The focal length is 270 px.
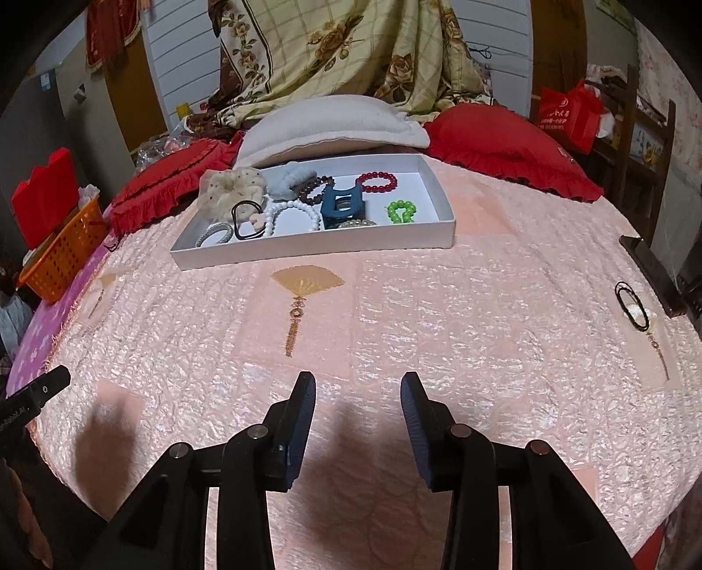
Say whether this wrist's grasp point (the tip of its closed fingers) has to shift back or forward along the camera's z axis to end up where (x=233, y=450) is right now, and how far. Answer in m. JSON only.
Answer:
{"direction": "back", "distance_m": 0.063}

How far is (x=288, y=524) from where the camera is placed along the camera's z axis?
0.417 feet

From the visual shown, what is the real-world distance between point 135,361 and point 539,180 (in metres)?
0.630

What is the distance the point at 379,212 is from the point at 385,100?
0.824 metres

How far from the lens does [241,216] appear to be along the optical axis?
339mm

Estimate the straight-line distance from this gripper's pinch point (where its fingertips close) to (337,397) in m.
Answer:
0.059

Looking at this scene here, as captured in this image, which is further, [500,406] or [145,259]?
[145,259]

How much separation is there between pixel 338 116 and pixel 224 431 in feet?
1.676

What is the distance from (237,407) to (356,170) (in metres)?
0.379

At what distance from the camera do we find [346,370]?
0.194 meters

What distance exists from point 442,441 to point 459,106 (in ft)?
2.243

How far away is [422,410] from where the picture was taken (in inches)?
3.45

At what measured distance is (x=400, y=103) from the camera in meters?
0.787

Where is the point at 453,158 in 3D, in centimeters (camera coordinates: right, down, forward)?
(18.1, -27.8, 41.1)

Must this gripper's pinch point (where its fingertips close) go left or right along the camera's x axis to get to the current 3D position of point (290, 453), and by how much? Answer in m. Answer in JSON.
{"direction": "left", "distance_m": 0.020}

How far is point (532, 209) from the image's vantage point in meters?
0.308

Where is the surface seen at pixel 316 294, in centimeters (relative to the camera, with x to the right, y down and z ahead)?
(-3.4, -1.5, 24.5)

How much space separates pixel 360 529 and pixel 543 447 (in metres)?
0.121

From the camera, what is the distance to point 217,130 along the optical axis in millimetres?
725

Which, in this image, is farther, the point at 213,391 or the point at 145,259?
the point at 145,259

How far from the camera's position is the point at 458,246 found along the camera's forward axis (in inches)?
10.53

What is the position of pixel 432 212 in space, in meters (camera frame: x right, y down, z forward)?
(0.098, -0.123, 0.312)

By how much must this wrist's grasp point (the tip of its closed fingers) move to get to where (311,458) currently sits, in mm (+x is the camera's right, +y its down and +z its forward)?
(-28, 59, 26)

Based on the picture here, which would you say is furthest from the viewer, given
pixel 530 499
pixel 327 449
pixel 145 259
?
pixel 145 259

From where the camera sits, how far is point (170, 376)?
203 mm

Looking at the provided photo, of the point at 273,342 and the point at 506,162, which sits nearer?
the point at 273,342

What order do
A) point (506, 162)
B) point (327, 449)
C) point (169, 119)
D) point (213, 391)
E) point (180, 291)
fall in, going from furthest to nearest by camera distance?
point (169, 119) > point (506, 162) > point (180, 291) > point (213, 391) > point (327, 449)
